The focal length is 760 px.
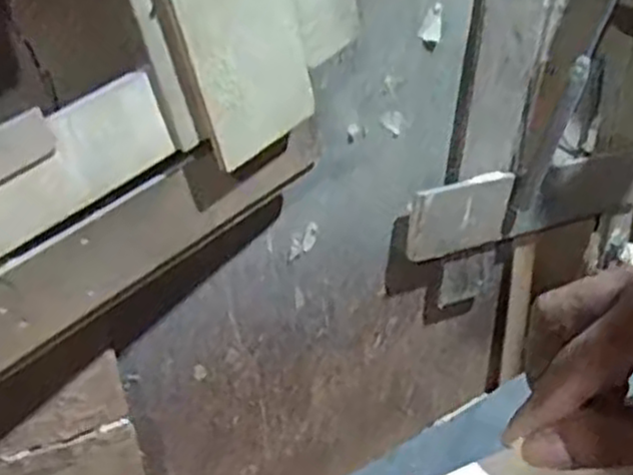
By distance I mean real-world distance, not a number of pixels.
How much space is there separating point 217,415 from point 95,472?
0.186 metres

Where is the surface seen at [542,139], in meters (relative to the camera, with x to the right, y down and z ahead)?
(0.330, -0.143, 1.109)

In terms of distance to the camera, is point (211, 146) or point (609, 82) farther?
point (609, 82)

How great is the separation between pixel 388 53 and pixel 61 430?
56.9 cm

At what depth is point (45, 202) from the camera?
2.020 feet

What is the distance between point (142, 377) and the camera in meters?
0.921

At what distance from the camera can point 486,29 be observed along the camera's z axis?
0.974 m

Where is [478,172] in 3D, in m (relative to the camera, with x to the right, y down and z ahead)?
(0.226, -0.090, 1.061)

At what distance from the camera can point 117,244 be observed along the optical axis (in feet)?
2.247

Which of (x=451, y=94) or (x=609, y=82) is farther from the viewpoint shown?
(x=609, y=82)

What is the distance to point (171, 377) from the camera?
3.110ft

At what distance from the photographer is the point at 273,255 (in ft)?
3.040

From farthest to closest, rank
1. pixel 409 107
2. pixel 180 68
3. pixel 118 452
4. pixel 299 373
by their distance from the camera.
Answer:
1. pixel 299 373
2. pixel 409 107
3. pixel 118 452
4. pixel 180 68

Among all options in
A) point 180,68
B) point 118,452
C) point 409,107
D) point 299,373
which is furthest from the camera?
point 299,373

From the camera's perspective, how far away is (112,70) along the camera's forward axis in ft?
2.309

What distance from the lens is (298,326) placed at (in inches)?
40.09

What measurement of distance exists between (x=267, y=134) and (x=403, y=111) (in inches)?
11.60

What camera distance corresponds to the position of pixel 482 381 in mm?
1294

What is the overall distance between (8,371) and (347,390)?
58.0 cm

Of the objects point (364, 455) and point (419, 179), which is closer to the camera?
point (419, 179)

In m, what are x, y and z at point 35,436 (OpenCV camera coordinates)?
(-0.304, 0.215, 0.821)

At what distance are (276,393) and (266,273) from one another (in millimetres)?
211

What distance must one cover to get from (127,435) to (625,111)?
0.883 metres
